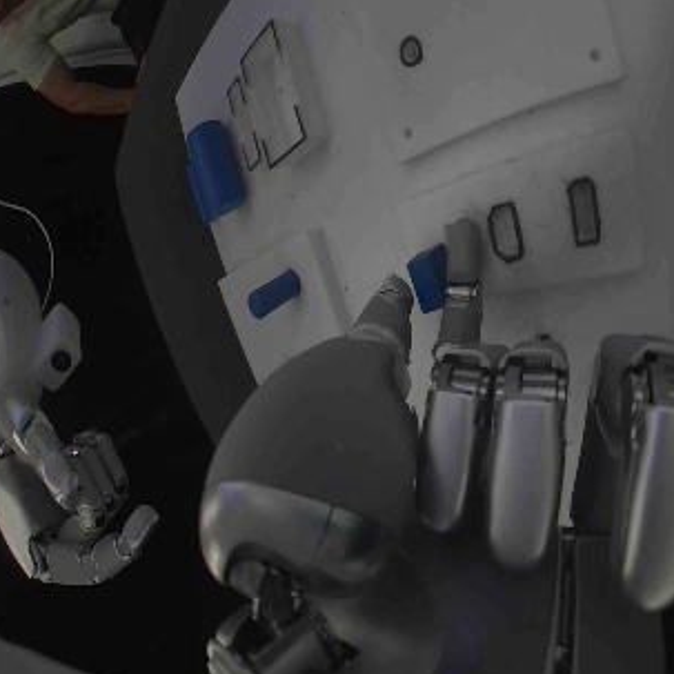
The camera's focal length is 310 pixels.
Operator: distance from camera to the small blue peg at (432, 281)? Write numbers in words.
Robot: Thirteen centimetres
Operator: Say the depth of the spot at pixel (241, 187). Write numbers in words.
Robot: Twenty-four centimetres
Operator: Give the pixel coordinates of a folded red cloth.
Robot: Not in the image
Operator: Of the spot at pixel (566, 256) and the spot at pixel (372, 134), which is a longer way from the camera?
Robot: The spot at pixel (372, 134)
